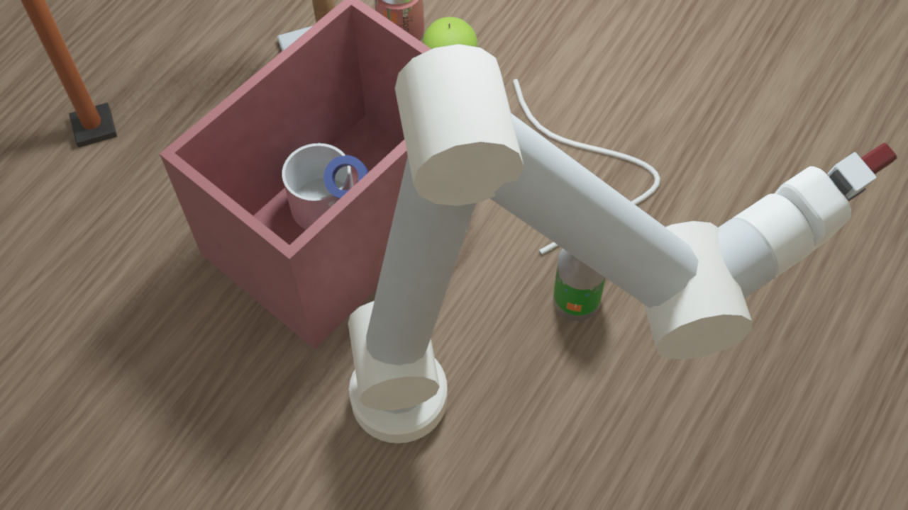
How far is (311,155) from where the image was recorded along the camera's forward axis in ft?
4.744

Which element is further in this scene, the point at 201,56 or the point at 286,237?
the point at 201,56

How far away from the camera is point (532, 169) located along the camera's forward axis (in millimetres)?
900

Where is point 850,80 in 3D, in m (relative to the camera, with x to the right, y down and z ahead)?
(0.536, -0.236, 1.568)

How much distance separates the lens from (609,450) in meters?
1.314

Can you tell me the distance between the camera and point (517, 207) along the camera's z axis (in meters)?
0.919

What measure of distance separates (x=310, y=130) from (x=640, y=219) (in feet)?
2.014

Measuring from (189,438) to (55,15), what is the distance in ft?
2.247

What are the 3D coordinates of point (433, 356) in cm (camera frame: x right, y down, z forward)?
(-2.2, 10.8, 123.2)

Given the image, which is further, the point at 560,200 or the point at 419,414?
the point at 419,414

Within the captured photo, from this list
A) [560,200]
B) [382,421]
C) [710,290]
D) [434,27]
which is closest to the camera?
[560,200]

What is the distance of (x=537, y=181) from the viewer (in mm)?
903

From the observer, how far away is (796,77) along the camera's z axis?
157.2 cm

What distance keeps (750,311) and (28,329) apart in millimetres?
872

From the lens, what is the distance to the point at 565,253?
1.319m

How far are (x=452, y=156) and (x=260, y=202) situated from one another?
0.658 metres

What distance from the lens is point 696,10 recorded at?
5.353 feet
